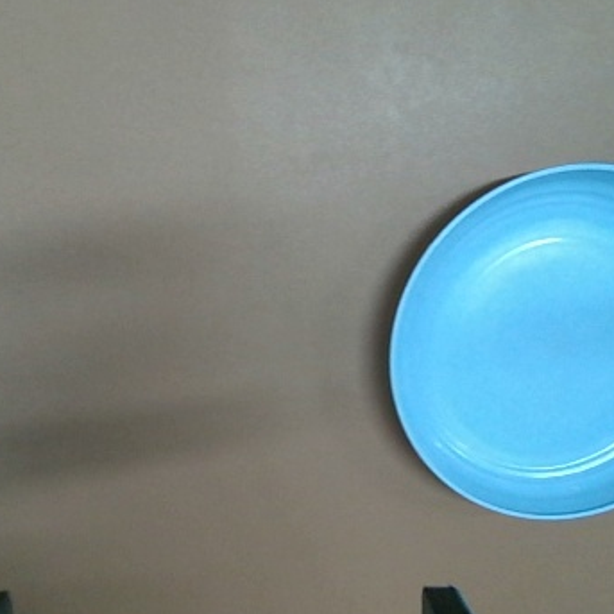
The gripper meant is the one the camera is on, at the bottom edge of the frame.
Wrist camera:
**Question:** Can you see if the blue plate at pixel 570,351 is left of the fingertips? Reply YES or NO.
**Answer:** NO.

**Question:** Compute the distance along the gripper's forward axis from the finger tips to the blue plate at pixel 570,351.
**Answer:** 0.230 m.

